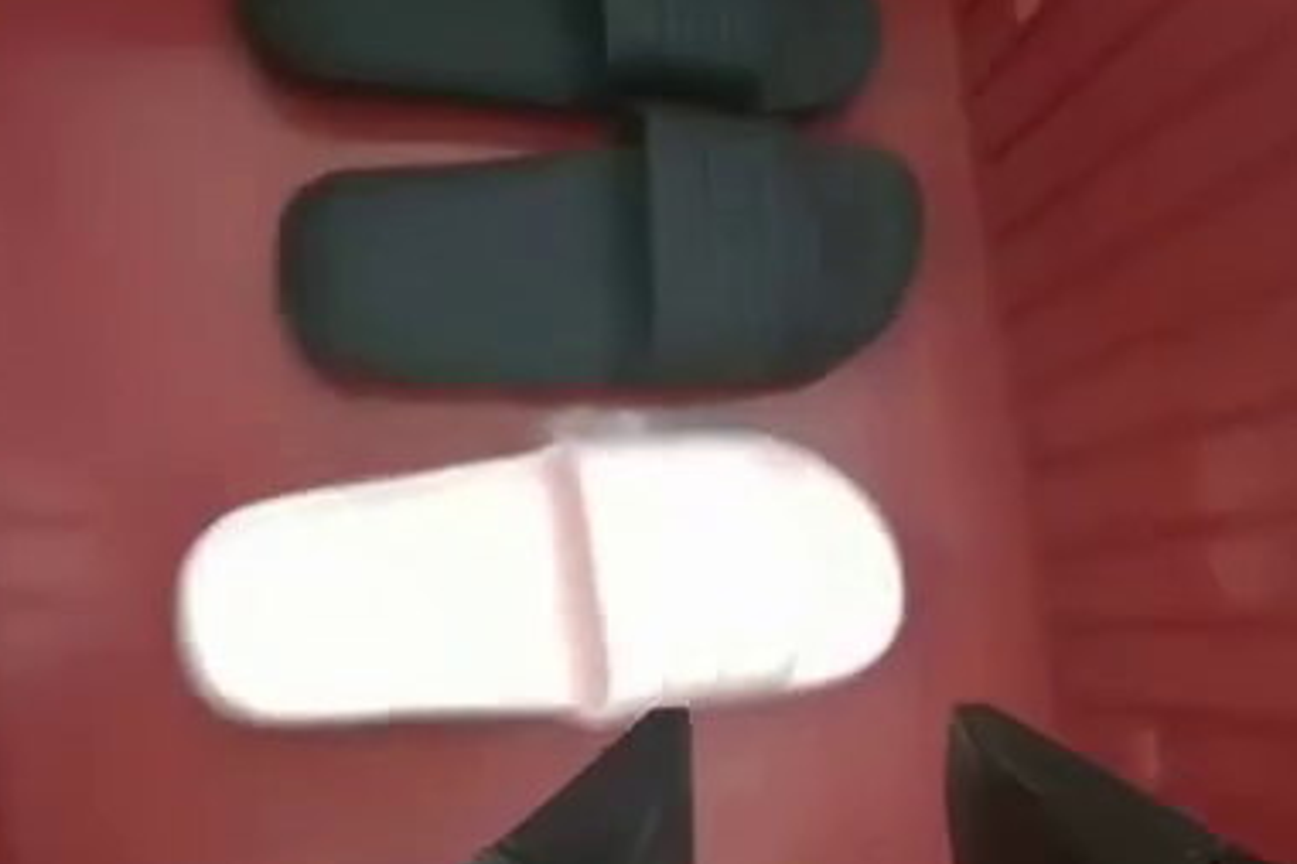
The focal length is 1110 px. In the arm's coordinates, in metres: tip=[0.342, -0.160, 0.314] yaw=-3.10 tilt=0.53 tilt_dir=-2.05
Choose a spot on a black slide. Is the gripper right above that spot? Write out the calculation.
Black slide: at (691, 257)
Going straight down, the gripper lands at: (516, 679)
Offset right in the image ≈ 0.053 m
Offset up in the image ≈ 0.145 m
Image right, in the arm's axes = (cos(yaw), sin(yaw)) = (cos(-3.10), sin(-3.10)) = (-0.999, -0.042)
Image up, in the arm's axes = (-sin(yaw), cos(yaw)) = (0.042, -0.999)
Move = offset right * image right + offset up * image up = 0.053 * (-0.999, -0.042) + 0.145 * (0.042, -0.999) = (-0.047, -0.147) m
Target = tip + move = (0.342, -0.160) + (-0.047, -0.147) = (0.295, -0.307) m
Distance to move = sqrt((-0.047)^2 + (-0.147)^2) = 0.154 m
Lined up (within 0.02 m)? 0.154 >= 0.02, so no
